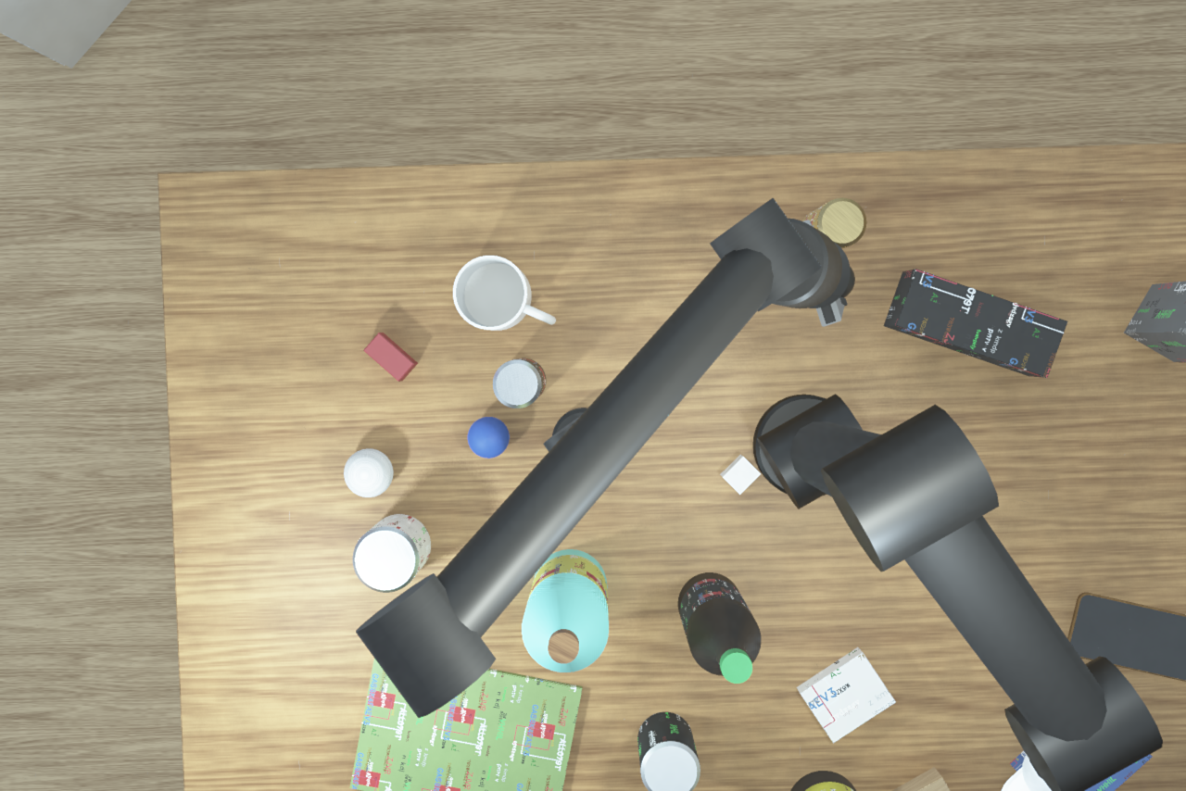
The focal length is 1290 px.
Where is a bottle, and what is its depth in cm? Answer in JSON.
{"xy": [719, 626], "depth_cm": 131.5}
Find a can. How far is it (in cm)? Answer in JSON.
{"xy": [839, 220], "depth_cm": 138.2}
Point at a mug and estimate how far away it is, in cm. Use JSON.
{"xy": [494, 295], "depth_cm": 151.6}
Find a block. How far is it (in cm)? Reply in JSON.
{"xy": [739, 474], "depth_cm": 149.8}
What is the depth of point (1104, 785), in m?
1.464
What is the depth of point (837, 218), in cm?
138.2
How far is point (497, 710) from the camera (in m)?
1.531
